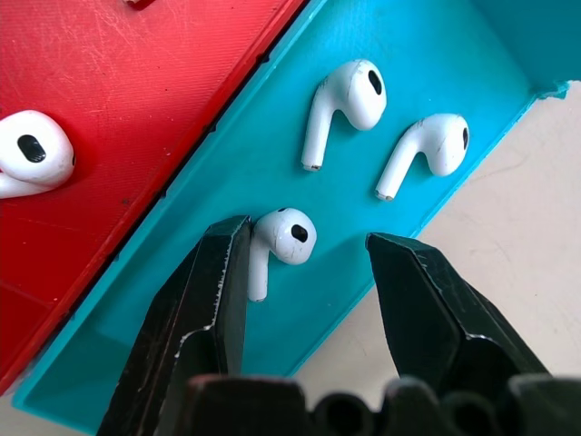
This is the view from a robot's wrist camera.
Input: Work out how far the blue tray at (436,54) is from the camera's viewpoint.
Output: 10.2 cm
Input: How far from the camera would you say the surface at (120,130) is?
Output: 8.7 cm
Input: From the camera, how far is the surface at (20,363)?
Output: 7.7 cm
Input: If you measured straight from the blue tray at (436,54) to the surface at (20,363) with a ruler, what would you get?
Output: 13.0 cm
